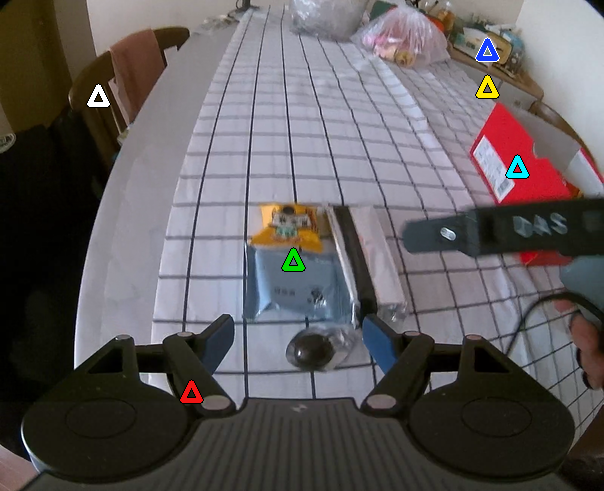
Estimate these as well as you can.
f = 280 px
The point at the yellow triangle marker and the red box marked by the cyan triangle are 32.2 inches apart.
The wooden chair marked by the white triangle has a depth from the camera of 18.3 inches.
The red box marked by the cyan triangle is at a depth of 10.5 inches.
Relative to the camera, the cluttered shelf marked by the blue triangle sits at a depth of 25.8 inches.
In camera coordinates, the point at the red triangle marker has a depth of 2.4 inches.
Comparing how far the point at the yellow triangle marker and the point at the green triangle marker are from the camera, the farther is the point at the yellow triangle marker.
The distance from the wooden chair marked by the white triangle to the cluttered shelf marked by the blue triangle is 48.7 inches.
